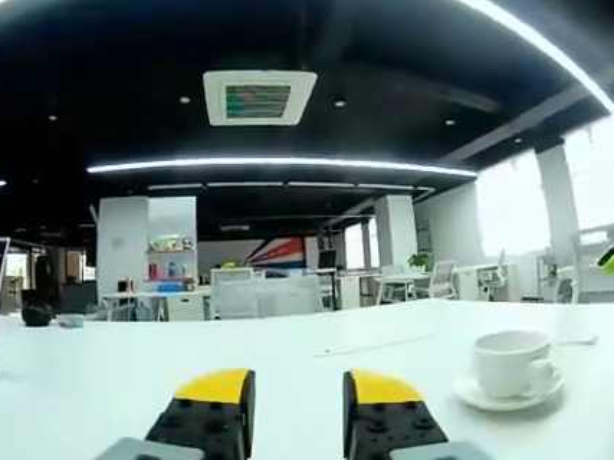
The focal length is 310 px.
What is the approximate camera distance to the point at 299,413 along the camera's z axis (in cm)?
32.4

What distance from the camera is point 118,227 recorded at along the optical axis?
478.0 cm

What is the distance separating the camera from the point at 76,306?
3995 millimetres

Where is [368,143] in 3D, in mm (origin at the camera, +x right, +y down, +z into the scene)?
(884, -1228, 4137)

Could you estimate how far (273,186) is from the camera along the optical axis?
5.629 metres

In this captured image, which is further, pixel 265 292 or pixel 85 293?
pixel 85 293

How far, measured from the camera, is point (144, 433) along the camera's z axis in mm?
244

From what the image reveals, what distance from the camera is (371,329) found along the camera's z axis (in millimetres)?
785

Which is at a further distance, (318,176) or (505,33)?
(318,176)

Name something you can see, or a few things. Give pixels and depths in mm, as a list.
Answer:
- white cup [514,362]: 238 mm
- white saucer [508,397]: 242 mm

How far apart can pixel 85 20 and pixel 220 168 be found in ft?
10.671

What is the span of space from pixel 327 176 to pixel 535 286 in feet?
13.916

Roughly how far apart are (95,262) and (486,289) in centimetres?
653.8

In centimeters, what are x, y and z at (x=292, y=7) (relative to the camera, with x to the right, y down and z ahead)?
(-8.0, -162.4, 178.9)

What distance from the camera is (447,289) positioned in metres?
3.822

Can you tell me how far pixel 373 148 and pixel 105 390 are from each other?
444.5cm

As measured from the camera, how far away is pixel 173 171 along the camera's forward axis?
4.405 metres

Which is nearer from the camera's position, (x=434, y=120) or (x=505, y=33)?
(x=505, y=33)
